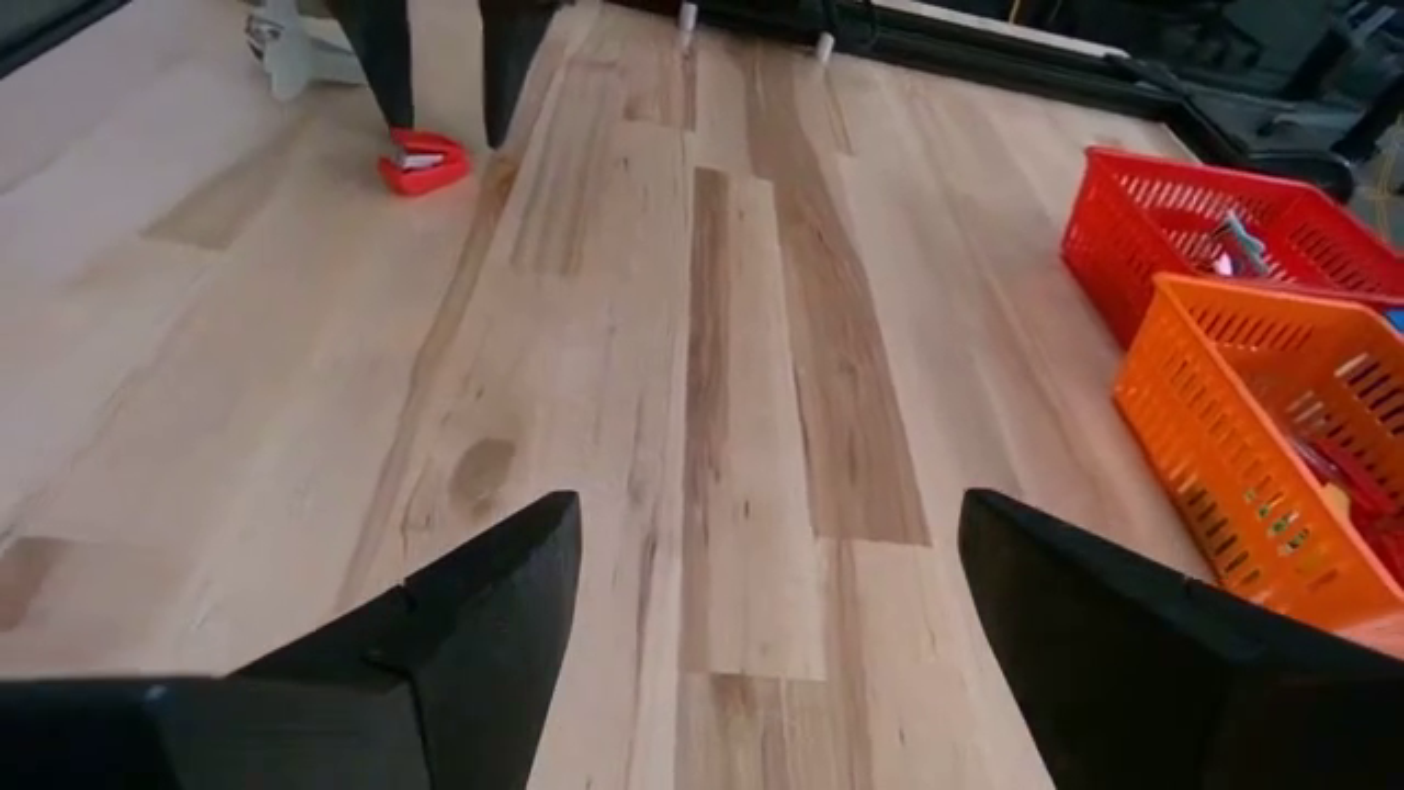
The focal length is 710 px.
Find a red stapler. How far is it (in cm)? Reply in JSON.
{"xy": [426, 165], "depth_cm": 31.9}
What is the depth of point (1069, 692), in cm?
8.0
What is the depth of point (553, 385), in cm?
26.0
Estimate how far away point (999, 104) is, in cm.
55.7
